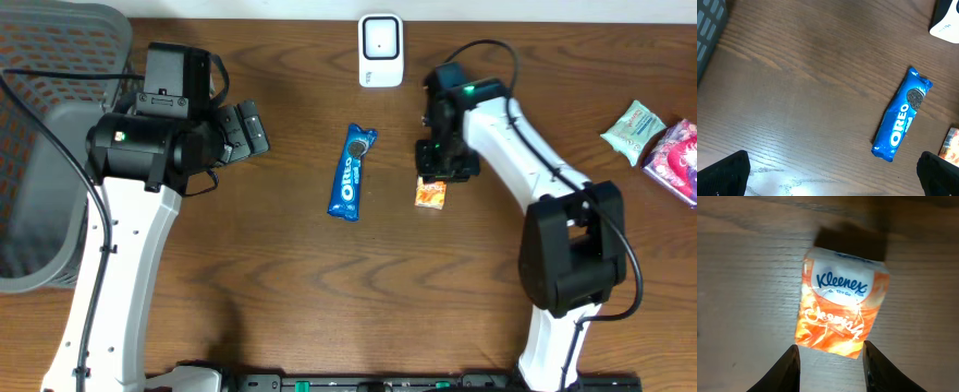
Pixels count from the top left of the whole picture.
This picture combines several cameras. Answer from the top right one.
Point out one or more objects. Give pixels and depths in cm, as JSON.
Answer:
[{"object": "blue Oreo cookie packet", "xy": [900, 115], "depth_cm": 34.6}, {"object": "orange Kleenex tissue pack", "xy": [956, 146], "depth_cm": 37.1}]

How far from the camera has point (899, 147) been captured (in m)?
0.377

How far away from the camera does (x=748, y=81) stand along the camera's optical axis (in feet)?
1.111

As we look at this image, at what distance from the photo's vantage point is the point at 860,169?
0.365 metres

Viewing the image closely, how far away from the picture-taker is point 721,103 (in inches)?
13.05

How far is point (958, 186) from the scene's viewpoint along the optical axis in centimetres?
6.4

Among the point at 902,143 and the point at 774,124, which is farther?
the point at 902,143

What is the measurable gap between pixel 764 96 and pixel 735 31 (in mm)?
133

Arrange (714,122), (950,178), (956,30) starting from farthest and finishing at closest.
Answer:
(956,30), (714,122), (950,178)

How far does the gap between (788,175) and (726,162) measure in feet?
0.968

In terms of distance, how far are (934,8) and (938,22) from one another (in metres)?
0.064

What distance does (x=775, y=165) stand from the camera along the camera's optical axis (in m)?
0.342

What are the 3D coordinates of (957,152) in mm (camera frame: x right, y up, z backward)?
(281, -119, -372)

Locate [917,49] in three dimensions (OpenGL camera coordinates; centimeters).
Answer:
(20.0, 10.8, -38.9)

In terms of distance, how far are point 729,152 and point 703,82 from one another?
138 mm

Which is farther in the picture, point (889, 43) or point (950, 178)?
point (889, 43)

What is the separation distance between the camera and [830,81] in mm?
361

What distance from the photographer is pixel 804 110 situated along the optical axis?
35.2 cm
